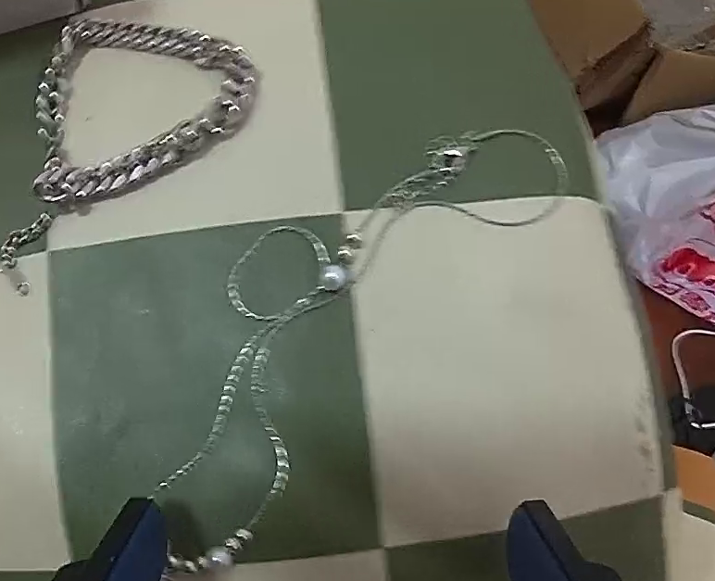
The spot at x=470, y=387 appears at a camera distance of 5 inches.
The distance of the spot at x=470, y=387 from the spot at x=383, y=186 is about 2 inches.
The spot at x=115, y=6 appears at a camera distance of 6 inches.
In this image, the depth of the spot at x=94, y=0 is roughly 6 inches.
